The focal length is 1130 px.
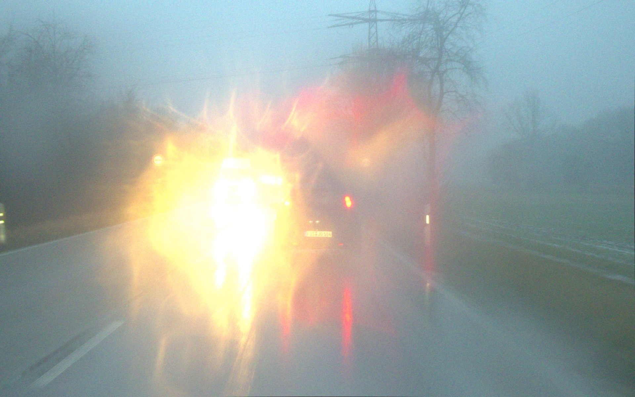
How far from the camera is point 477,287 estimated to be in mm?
16200

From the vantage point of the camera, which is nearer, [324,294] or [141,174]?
[324,294]

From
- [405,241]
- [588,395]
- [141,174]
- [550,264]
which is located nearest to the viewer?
[588,395]

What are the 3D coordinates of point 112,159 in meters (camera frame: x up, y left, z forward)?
(1.73, 10.24, 57.09)

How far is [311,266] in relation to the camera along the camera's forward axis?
800 inches

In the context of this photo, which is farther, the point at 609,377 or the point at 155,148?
the point at 155,148

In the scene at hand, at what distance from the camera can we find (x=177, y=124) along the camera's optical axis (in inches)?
2259

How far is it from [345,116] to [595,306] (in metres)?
45.2

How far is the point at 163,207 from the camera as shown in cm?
5737

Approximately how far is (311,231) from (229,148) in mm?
37568

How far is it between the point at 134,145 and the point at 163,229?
4.47 m

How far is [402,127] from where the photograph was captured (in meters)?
57.2

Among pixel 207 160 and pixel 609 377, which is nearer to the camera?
pixel 609 377

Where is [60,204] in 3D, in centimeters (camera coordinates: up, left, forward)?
(-22, 561, 2494)

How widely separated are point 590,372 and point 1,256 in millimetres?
14607

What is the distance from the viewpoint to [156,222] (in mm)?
57145

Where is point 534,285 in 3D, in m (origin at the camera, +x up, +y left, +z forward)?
(-1.24, -3.02, 15.62)

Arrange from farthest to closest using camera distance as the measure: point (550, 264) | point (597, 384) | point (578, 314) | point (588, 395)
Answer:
point (550, 264) → point (578, 314) → point (597, 384) → point (588, 395)

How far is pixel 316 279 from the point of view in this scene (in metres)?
20.2

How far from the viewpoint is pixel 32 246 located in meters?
24.7

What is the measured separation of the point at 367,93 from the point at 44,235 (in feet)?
111

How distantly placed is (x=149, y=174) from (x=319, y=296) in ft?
125

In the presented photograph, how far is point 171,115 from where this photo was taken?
57.2 m
